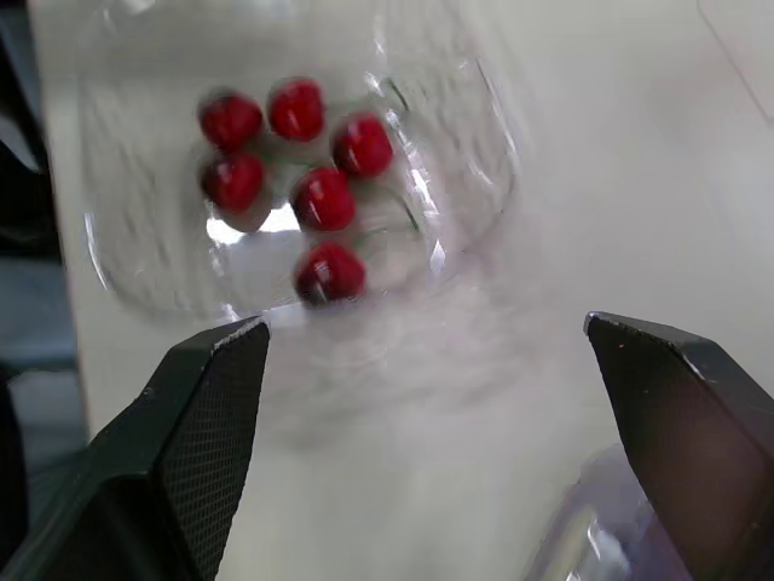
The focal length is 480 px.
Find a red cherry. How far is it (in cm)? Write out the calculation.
Pixel: (296, 108)
Opposite edges: (296, 80), (296, 141)
Size in pixels = 141 − 80 = 61 px
True size ≈ 3.0 cm
Distance = focal length × true size / size in pixels = 480 × 3.0 / 61 = 23.6 cm
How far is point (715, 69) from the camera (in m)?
0.280
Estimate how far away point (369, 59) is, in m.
0.276
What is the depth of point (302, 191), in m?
0.230
